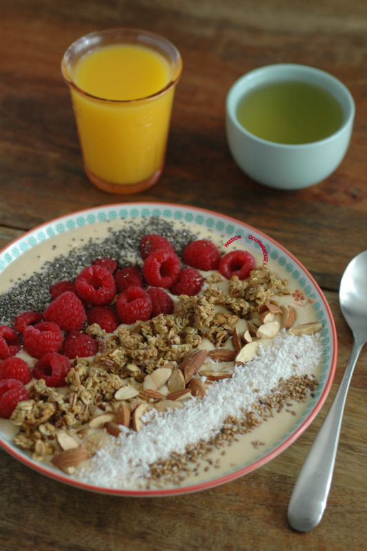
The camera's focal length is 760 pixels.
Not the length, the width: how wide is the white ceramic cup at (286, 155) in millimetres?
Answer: 79 millimeters
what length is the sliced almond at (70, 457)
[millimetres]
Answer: 18 millimeters
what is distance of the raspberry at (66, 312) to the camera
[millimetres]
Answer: 405 millimeters
